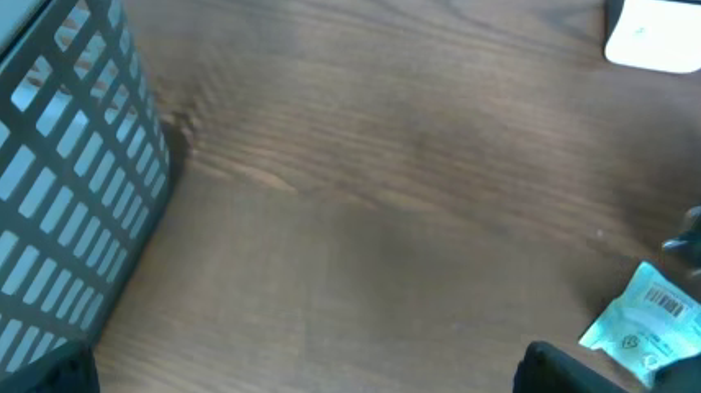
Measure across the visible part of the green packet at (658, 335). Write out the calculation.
Physical size ≈ 6.6 cm
Edge pixels: (631, 371), (689, 297)
Size in pixels = √((689 − 631)² + (371 − 297)²) = 94 px
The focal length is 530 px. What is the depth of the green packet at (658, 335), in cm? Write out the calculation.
Depth = focal length × physical size / size in pixels = 530 × 6.6 / 94 = 37.2 cm
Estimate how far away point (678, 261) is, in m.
0.420
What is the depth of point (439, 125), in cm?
49.2
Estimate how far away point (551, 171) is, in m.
0.462
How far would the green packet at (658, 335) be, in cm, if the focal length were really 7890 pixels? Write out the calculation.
Depth = focal length × physical size / size in pixels = 7890 × 6.6 / 94 = 554.0 cm
